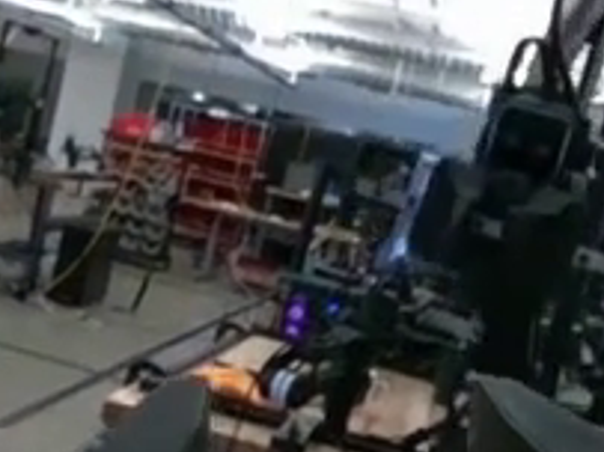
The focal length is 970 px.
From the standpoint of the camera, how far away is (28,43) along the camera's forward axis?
573.8cm

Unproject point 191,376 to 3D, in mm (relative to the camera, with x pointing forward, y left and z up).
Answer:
(2021, 234, -318)

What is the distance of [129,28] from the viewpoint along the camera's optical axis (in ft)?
19.031

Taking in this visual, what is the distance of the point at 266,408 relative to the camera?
6.150ft

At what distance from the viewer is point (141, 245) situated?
5.771 metres

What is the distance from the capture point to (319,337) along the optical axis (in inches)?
82.46

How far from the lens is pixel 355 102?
18.708 feet

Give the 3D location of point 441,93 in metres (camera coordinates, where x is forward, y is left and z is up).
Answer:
(5.643, -0.801, 0.762)

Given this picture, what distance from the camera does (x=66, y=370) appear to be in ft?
16.176

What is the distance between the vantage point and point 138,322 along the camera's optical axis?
5833mm

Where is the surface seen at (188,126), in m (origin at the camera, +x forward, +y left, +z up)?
(5.750, 0.679, 0.589)

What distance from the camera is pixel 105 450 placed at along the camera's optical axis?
83 millimetres
